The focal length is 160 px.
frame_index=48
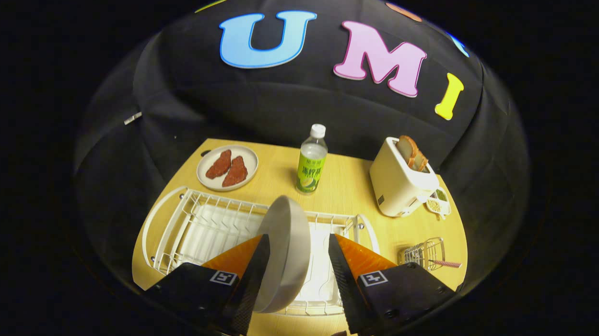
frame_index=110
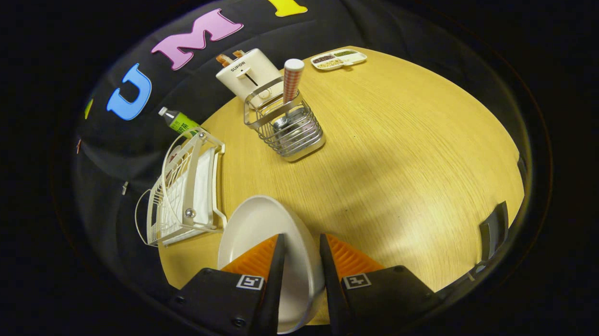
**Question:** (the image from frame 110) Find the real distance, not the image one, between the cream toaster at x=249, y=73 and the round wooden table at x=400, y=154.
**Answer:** In the real scene, the cream toaster at x=249, y=73 and the round wooden table at x=400, y=154 are separated by 0.332 metres, point to point.

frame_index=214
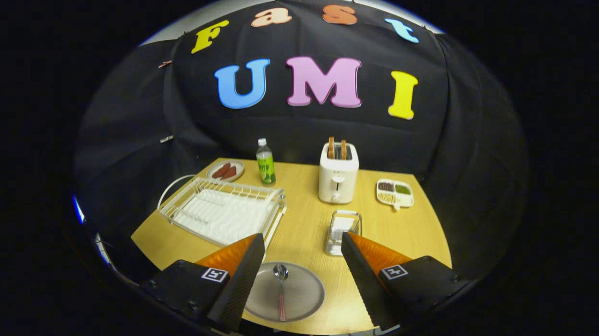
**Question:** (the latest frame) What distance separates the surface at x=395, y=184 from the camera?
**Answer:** As far as I can tell, the surface at x=395, y=184 is 0.567 metres from the camera.

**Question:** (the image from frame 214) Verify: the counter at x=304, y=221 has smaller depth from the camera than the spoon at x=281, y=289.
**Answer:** no

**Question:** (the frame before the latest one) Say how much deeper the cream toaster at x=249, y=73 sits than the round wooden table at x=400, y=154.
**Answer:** Subtracting the depth of the round wooden table at x=400, y=154 from that of the cream toaster at x=249, y=73 gives 0.106 metres.

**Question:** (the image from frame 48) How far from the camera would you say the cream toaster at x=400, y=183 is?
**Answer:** The photo places the cream toaster at x=400, y=183 at a depth of 0.319 metres.

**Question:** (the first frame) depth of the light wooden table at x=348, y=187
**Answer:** The distance between the lens and the light wooden table at x=348, y=187 is 0.454 metres.

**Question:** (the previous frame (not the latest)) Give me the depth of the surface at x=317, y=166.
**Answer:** The surface at x=317, y=166 is at a depth of 0.209 metres.

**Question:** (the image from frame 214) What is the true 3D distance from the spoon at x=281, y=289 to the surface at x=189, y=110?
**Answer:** Between the spoon at x=281, y=289 and the surface at x=189, y=110, the distance is 1.113 metres.

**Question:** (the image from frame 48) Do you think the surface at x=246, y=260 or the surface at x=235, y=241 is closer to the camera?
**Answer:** Comparing the surface at x=246, y=260 with the surface at x=235, y=241, the nearer to the camera is the surface at x=246, y=260.

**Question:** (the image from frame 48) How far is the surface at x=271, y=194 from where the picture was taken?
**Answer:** From the lens, the surface at x=271, y=194 is about 0.411 metres away.

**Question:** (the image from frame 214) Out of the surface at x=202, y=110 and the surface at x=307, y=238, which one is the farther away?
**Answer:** As for the surface at x=202, y=110 and the surface at x=307, y=238, the farther away is the surface at x=202, y=110.

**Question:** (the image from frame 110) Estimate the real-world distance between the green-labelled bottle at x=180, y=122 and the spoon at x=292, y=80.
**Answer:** The 3D distance between the green-labelled bottle at x=180, y=122 and the spoon at x=292, y=80 comes to 0.452 metres.

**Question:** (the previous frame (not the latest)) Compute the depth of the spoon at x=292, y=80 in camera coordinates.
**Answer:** The distance from the camera to the spoon at x=292, y=80 is 0.100 metres.

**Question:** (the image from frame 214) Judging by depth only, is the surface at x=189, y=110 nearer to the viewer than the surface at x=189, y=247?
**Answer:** no

